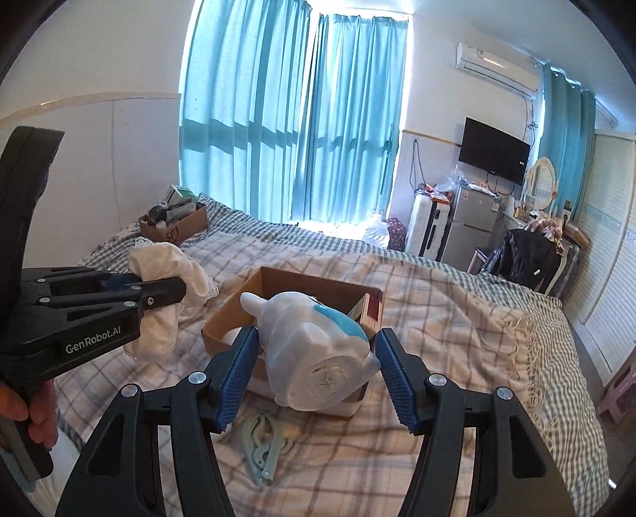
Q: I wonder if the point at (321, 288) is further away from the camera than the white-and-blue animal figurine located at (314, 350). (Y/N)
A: Y
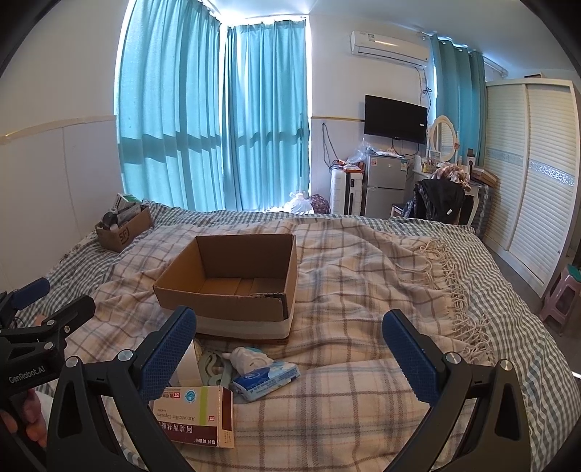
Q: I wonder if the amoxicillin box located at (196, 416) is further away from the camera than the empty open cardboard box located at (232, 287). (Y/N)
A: N
